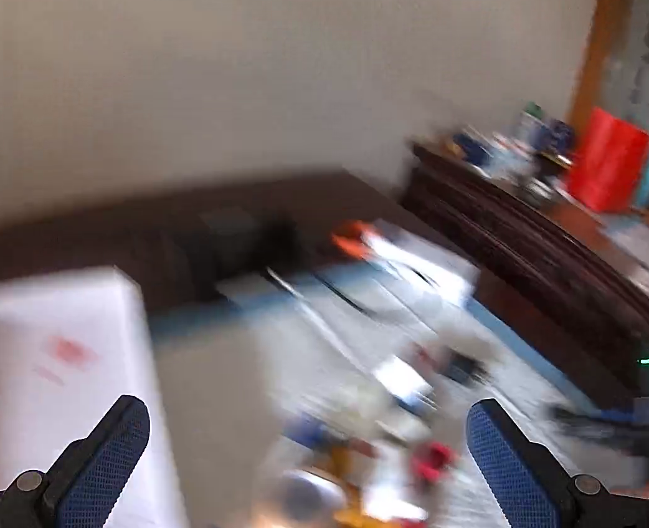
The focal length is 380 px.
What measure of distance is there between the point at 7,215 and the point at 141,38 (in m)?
0.389

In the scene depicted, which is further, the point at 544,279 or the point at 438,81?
the point at 438,81

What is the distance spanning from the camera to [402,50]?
2.639 feet

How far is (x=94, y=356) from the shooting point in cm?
30.8

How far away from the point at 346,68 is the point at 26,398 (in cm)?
80.4

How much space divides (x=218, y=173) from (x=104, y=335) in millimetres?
480

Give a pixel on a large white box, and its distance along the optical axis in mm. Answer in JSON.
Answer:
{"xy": [32, 401], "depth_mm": 246}

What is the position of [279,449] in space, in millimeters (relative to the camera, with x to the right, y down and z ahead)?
(-34, 145, 276)

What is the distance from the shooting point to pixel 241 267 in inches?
16.76

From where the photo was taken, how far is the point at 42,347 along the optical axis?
0.976ft

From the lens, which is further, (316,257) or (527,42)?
(527,42)

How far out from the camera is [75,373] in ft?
0.933

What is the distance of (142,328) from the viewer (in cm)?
35.6

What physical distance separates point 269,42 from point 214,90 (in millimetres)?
140

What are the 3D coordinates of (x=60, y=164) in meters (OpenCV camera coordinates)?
(-0.455, -0.186, 0.540)

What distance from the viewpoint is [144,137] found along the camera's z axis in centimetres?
61.3

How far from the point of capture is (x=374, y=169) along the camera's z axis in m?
0.967

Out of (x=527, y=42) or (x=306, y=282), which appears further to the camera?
(x=527, y=42)
